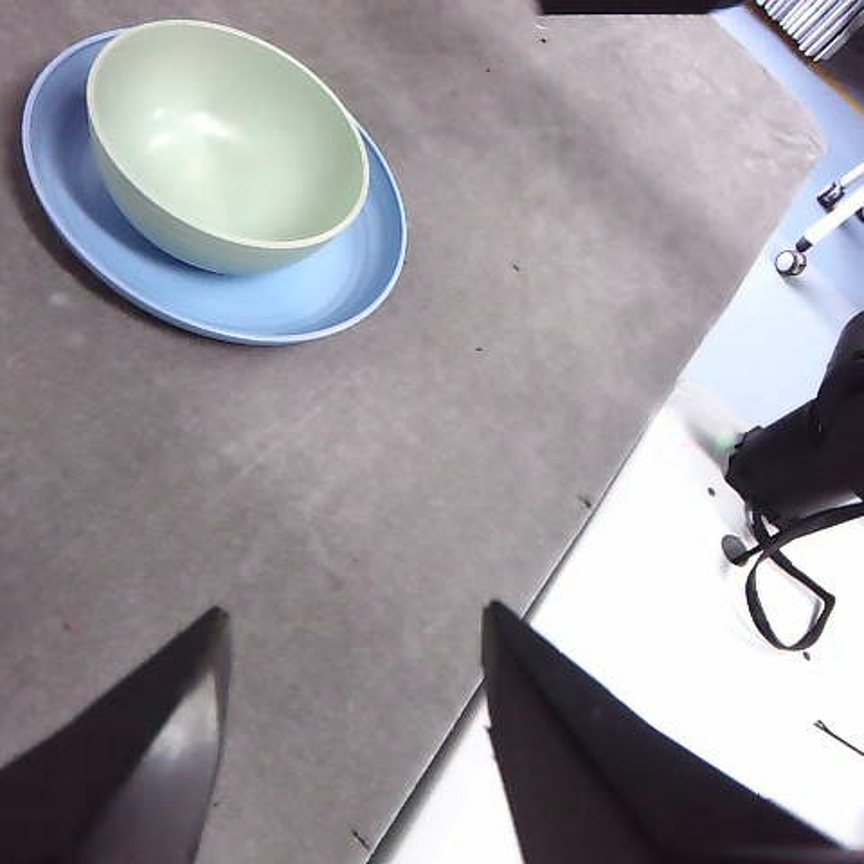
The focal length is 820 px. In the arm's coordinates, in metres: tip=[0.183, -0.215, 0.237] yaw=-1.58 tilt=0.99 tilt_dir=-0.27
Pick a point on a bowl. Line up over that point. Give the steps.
Bowl: at (231, 157)
Going straight down, the gripper lands at: (139, 831)
Gap right in the picture ≈ 0.000 m
Gap up in the picture ≈ 0.340 m
Picture right, in the arm's axes = (cos(yaw), sin(yaw)) = (cos(-1.58), sin(-1.58)) = (-0.009, -1.000)
Picture up, in the arm's axes = (-sin(yaw), cos(yaw)) = (1.000, -0.009)
Move = gap right × picture right + gap up × picture up = 0.000 × (-0.009, -1.000) + 0.340 × (1.000, -0.009) = (0.340, -0.003) m
New position = tip + move = (0.183, -0.215) + (0.340, -0.003) = (0.523, -0.218) m
Distance to move = √(0.340² + (-0.003)²) = 0.340 m
Lined up before moving (within 0.02 m)? 0.340 ≥ 0.02, so no
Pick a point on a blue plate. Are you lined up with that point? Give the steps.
Blue plate: at (319, 296)
Going straight down, the gripper lands at: (139, 831)
Gap right in the picture ≈ 0.057 m
Gap up in the picture ≈ 0.261 m
Picture right, in the arm's axes = (cos(yaw), sin(yaw)) = (cos(-1.58), sin(-1.58)) = (-0.009, -1.000)
Picture up, in the arm's axes = (-sin(yaw), cos(yaw)) = (1.000, -0.009)
Move = gap right × picture right + gap up × picture up = 0.057 × (-0.009, -1.000) + 0.261 × (1.000, -0.009) = (0.260, -0.059) m
New position = tip + move = (0.183, -0.215) + (0.260, -0.059) = (0.443, -0.274) m
Distance to move = √(0.260² + (-0.059)²) = 0.267 m
Lined up (within 0.02 m)? 0.267 ≥ 0.02, so no
